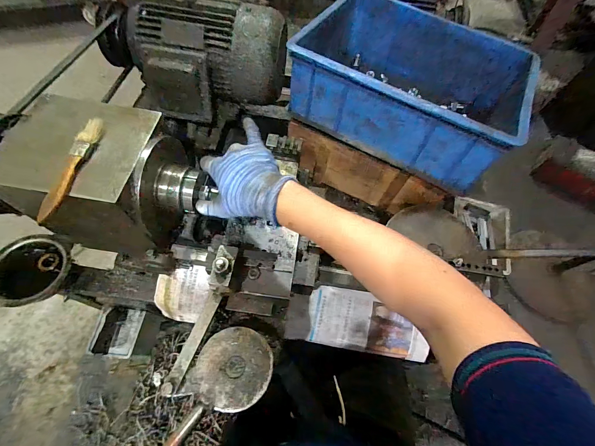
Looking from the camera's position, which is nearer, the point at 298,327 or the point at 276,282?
the point at 276,282

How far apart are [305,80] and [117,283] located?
55.3 centimetres

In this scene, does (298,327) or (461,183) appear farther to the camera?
(298,327)

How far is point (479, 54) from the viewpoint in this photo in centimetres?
58.0

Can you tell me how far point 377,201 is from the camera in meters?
0.694

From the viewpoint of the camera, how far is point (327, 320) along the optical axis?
582 mm

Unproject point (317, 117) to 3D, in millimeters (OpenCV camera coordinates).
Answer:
(39, -207, 573)

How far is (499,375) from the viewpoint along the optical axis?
0.202m

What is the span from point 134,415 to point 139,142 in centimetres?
112.4

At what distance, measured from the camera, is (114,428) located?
3.551ft

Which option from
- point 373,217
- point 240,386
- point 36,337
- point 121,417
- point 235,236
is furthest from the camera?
point 36,337

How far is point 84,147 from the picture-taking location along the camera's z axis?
1.226 feet

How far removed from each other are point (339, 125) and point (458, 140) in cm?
21.1

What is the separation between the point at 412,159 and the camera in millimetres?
531

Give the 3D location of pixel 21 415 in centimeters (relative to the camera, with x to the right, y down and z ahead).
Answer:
(-101.3, 70.7, 113.1)

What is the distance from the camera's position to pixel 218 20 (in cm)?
57.2

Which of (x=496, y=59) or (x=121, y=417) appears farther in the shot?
(x=121, y=417)

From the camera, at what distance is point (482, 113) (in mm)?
640

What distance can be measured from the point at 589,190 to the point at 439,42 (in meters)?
1.629

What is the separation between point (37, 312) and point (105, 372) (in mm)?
389

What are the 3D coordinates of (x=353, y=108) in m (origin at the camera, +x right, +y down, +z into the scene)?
(0.099, -0.202, 0.514)

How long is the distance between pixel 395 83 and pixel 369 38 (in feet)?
0.393

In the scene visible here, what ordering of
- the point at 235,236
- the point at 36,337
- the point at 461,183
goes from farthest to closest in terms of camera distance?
the point at 36,337 → the point at 461,183 → the point at 235,236
